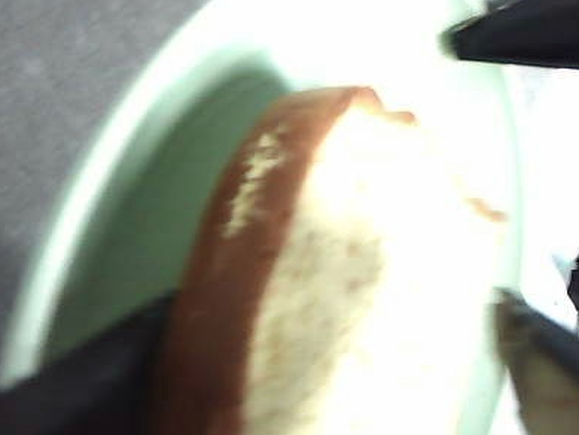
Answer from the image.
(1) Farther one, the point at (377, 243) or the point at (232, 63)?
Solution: The point at (232, 63)
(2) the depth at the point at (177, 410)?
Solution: Around 0.103 m
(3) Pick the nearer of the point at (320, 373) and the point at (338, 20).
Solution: The point at (320, 373)
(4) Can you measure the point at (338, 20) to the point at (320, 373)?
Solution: Around 0.097 m
